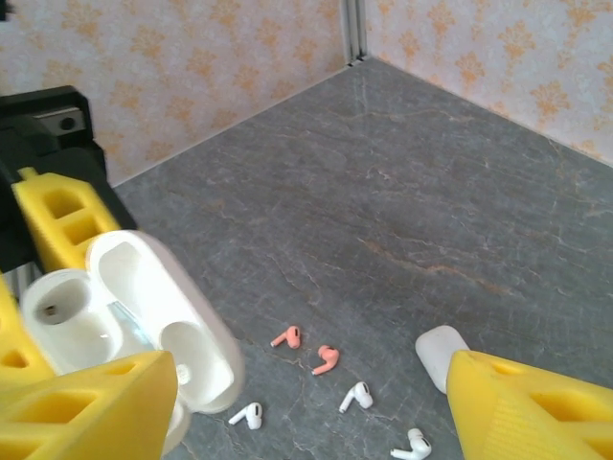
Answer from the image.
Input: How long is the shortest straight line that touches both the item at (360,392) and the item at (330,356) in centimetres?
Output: 2.9
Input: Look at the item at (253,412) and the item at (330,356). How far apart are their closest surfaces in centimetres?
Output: 5.7
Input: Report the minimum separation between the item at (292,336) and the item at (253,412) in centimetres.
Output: 6.0
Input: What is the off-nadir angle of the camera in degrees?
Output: 42
